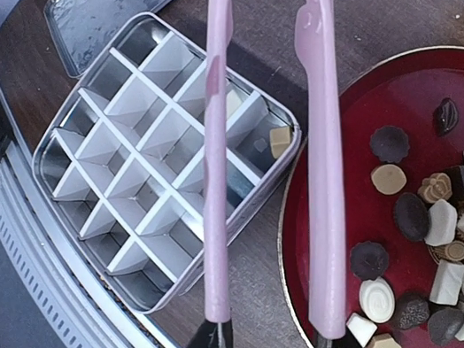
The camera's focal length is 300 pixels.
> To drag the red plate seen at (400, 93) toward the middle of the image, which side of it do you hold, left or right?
Left.
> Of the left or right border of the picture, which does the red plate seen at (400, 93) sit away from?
Left.
